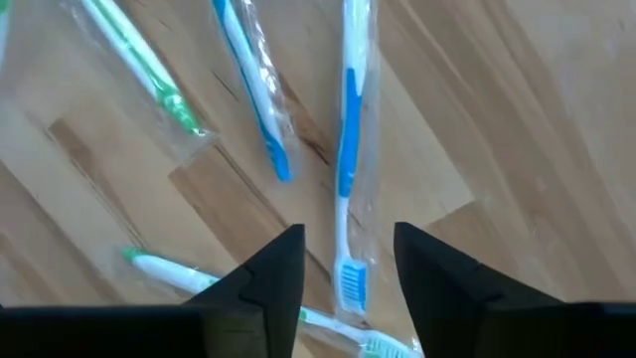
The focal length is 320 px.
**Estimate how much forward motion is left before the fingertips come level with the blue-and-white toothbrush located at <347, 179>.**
approximately 2.0 inches

